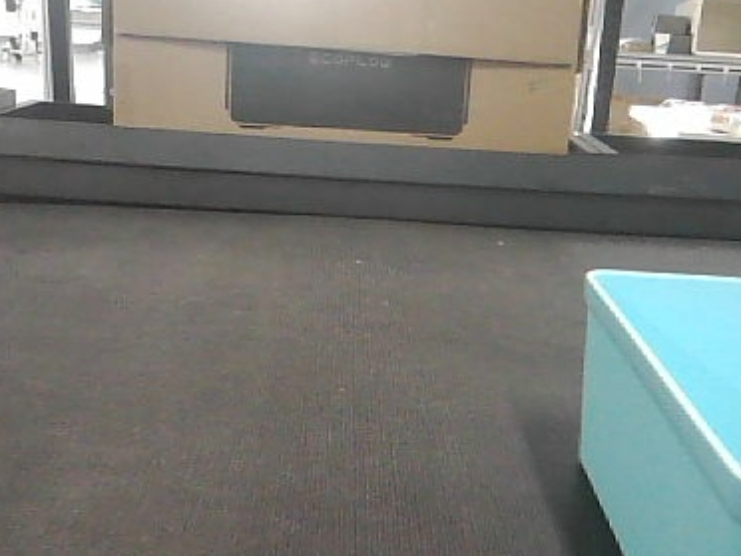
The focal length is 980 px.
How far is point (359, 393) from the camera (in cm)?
56.8
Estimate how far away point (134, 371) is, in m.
0.58
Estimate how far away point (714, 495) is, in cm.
31.4
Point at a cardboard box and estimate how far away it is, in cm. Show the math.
Pixel: (411, 16)
Edges: (114, 12), (583, 41)
Size in pixels = sqrt((583 - 114)**2 + (41 - 12)**2) = 470 px
Real size ~ 45.6 cm
Depth = focal length * real size / size in pixels = 980 * 45.6 / 470 = 95.1 cm
